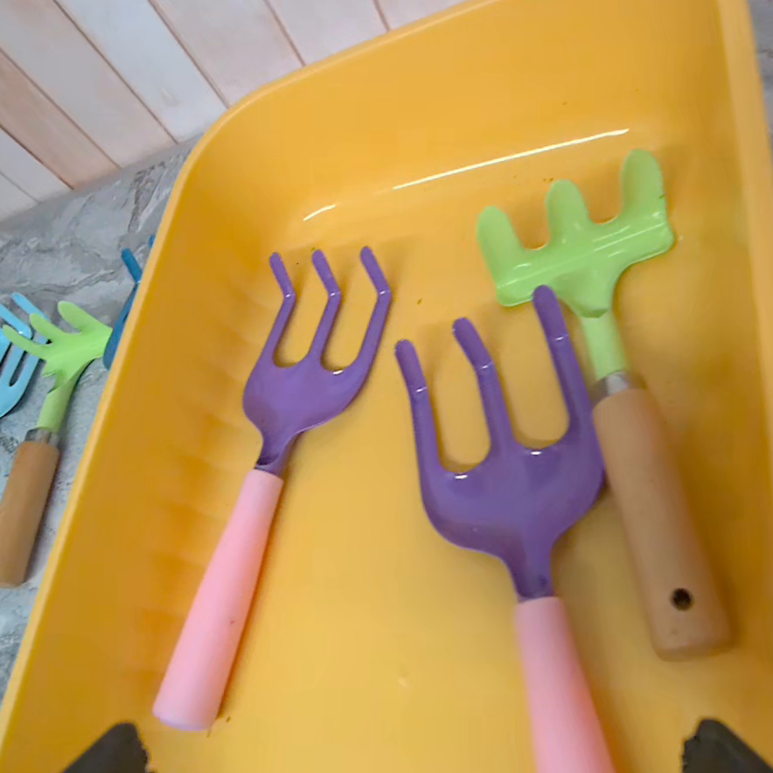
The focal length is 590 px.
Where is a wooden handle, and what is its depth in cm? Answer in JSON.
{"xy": [666, 552], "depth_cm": 17.9}
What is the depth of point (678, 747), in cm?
17.8
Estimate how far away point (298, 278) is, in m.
0.319
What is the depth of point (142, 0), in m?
0.400
